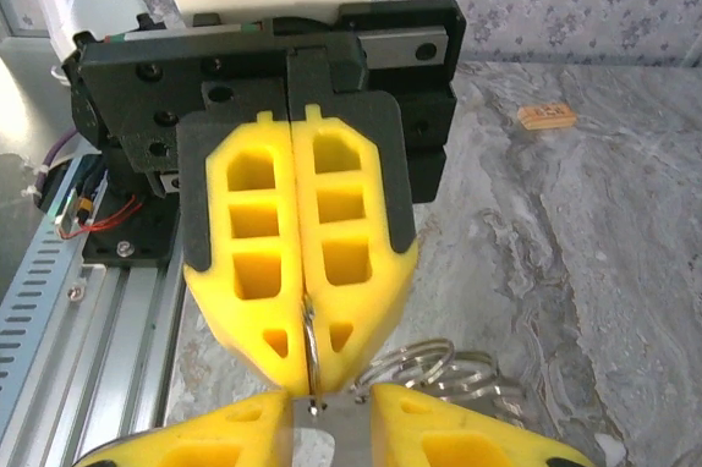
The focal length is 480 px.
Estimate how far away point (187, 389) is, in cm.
32.2
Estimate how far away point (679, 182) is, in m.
0.510
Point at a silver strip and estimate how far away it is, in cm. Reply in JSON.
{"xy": [394, 48], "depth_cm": 13.1}
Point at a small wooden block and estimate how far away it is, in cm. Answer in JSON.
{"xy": [538, 117], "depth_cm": 55.5}
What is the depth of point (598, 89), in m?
0.638
